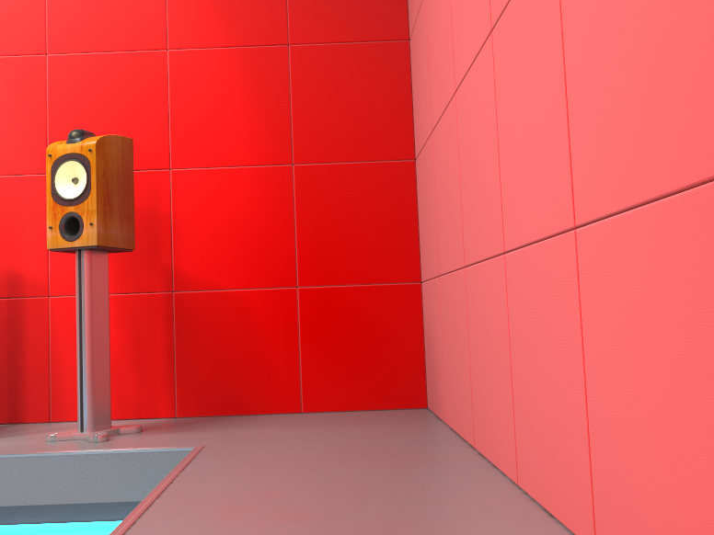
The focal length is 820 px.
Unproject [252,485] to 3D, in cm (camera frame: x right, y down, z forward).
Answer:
(-24, 50, 186)

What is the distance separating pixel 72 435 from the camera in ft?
8.84

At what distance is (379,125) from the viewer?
333cm

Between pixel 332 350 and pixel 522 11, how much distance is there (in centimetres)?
193

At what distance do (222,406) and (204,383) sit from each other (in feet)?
0.38

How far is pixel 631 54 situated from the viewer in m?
1.04

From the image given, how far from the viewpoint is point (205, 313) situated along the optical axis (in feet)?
10.7

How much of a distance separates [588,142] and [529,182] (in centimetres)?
35

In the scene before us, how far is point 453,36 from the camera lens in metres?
2.32

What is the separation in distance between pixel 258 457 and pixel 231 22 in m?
1.90

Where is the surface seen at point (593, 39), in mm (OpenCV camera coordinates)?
(337, -326, 1178)

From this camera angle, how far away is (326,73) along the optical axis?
3330 mm

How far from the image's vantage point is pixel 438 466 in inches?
79.9

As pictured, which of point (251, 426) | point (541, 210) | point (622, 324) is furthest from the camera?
point (251, 426)

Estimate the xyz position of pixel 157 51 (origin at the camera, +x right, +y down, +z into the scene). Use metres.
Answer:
(-0.82, -0.89, 3.31)

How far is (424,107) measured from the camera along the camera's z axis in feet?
9.80

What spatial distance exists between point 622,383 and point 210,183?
2411 millimetres

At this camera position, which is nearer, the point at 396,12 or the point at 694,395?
the point at 694,395

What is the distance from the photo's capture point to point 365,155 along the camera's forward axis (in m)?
3.31

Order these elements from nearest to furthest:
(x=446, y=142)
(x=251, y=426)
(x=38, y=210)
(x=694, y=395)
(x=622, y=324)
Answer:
(x=694, y=395)
(x=622, y=324)
(x=446, y=142)
(x=251, y=426)
(x=38, y=210)

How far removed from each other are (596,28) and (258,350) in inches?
91.0

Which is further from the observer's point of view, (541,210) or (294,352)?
(294,352)

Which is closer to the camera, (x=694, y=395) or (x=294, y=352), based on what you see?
(x=694, y=395)
